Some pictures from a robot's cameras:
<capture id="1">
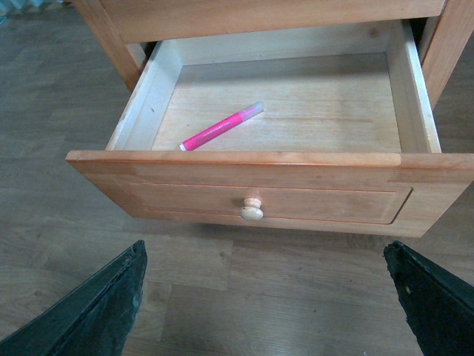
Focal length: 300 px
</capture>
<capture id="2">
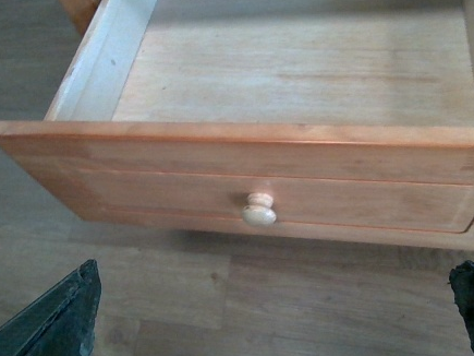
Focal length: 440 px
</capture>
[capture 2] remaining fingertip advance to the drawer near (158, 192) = 21 cm.
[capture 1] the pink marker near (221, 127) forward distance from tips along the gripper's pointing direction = 32 cm.
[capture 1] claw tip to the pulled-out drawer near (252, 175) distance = 17 cm.
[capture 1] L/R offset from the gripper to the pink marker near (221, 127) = Left 3 cm.
